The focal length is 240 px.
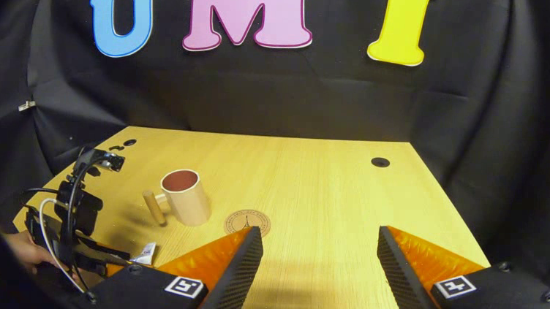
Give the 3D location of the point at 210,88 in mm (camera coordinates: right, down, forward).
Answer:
(-194, -210, 646)

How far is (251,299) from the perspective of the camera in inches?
10.77

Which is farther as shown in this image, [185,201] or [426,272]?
[185,201]

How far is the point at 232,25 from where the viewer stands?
19.95 inches

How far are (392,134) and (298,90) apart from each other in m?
0.338

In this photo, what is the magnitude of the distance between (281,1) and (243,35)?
0.453 ft

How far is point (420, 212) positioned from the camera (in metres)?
0.385

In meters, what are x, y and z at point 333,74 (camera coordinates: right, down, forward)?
(0.152, -0.241, 0.576)

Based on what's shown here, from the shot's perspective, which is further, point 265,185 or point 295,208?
point 265,185

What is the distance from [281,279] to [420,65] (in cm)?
65.0

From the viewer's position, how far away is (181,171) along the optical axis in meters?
0.416

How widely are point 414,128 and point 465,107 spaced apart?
7.46 inches

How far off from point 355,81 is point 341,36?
14.5 centimetres

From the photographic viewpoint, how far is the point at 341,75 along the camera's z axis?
0.576 m

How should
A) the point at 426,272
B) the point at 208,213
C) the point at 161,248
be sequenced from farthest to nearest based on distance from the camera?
1. the point at 208,213
2. the point at 161,248
3. the point at 426,272

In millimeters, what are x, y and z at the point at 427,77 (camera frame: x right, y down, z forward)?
(423, -241, 526)

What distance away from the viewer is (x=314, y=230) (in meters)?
0.393

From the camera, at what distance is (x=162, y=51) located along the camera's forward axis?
1.865 feet

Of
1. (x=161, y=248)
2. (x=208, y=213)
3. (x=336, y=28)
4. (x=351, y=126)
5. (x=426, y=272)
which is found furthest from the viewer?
(x=351, y=126)

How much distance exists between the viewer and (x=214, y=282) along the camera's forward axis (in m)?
0.091

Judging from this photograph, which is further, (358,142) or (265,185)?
(358,142)

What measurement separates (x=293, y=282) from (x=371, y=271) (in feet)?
0.377

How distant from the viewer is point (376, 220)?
0.391 m
